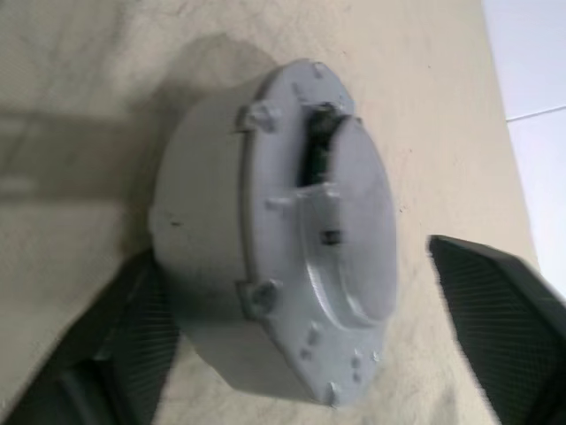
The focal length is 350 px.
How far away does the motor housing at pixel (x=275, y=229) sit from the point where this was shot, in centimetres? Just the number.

6.9

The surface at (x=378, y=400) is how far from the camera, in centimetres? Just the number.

17.2

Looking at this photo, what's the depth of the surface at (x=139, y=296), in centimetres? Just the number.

6.8

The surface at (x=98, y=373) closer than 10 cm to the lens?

yes

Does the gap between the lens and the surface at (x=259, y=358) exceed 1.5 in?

yes

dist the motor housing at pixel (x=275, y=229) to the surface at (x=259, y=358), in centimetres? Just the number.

2.7

